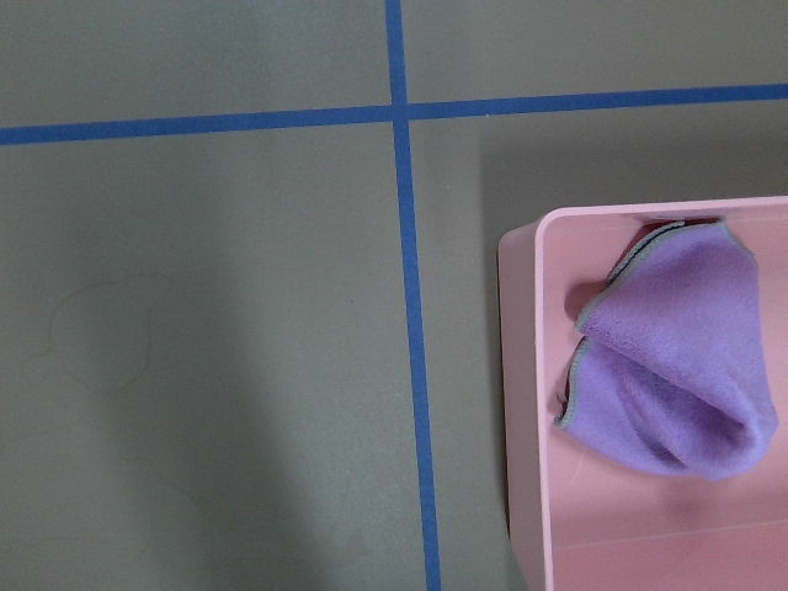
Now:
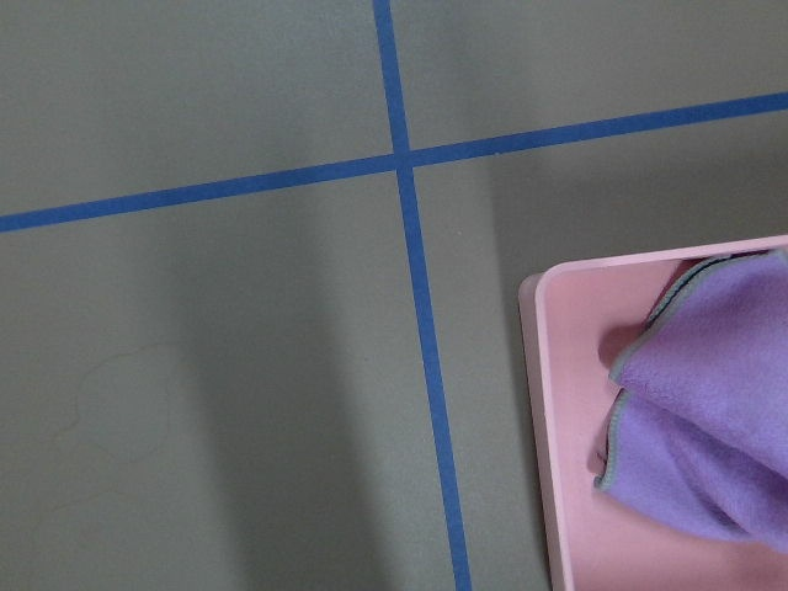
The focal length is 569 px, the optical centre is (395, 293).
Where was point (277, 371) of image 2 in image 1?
[263, 308]
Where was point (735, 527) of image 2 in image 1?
[672, 461]
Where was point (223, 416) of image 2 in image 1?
[205, 351]
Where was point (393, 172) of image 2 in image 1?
[389, 123]
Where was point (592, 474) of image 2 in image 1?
[551, 414]
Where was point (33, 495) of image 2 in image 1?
out of view
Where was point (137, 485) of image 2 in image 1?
[110, 417]
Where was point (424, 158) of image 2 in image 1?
[420, 112]
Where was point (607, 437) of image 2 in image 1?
[568, 381]
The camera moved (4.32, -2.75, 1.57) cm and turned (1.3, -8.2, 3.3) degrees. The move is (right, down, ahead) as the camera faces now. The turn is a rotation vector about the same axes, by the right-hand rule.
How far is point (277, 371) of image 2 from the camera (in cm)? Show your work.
In image 1: (263, 308)
Lens distortion: small
With the camera's turn undone = (263, 308) rotated by (-1.3, 8.2, -3.3) degrees = (348, 326)
Disparity in x = 348 − 277 = 71 px
Pixels from centre = 348 − 395 = -47 px
Depth = (focal length × move right − pixels from centre × move ahead) ÷ disparity = (569 × 4.32 − (-47) × 1.57) ÷ 71 = (2458.08 − (-73.79)) ÷ 71 = 2531.87 ÷ 71 = 35.7 cm
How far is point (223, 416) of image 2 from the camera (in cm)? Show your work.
In image 1: (205, 351)
Lens distortion: small
With the camera's turn undone = (205, 351) rotated by (-1.3, 8.2, -3.3) degrees = (295, 370)
Disparity in x = 295 − 223 = 72 px
Pixels from centre = 295 − 395 = -100 px
Depth = (focal length × move right − pixels from centre × move ahead) ÷ disparity = (569 × 4.32 − (-100) × 1.57) ÷ 72 = (2458.08 − (-157)) ÷ 72 = 2615.08 ÷ 72 = 36.3 cm
